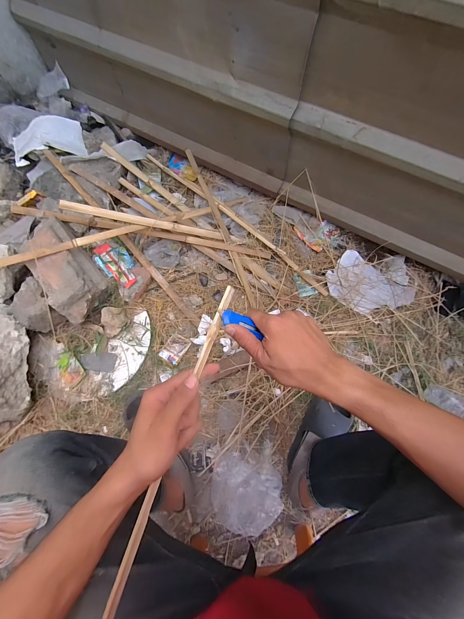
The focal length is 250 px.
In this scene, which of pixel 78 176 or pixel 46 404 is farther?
pixel 78 176

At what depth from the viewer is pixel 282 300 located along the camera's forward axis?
858mm

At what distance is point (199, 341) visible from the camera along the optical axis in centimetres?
83.4

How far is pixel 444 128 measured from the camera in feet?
1.902

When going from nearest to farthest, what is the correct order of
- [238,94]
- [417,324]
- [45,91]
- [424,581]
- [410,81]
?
[424,581] < [410,81] < [238,94] < [417,324] < [45,91]

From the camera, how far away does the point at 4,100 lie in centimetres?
106.0

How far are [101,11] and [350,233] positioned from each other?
1063 mm

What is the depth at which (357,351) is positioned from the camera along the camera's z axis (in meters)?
0.804

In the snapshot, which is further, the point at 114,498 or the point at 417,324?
the point at 417,324

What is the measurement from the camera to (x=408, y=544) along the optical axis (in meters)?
0.318

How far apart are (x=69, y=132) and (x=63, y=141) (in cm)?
4.3

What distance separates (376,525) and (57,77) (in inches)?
68.80

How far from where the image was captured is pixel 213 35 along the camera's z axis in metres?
0.657

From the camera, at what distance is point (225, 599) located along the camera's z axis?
354 mm

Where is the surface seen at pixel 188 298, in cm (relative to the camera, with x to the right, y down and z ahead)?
(-15.1, -3.9, 87.9)

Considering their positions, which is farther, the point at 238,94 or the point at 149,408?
the point at 238,94

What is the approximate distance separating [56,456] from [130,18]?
1113 millimetres

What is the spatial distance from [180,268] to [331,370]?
72.2cm

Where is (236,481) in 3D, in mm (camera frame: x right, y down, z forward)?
(12, 465, 676)

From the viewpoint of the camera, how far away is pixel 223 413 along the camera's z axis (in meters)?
0.753

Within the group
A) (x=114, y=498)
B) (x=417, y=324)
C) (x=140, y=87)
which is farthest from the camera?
(x=140, y=87)

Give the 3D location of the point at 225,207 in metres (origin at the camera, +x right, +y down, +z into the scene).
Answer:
(-0.025, -0.386, 0.944)

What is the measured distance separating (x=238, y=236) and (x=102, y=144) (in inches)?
27.37
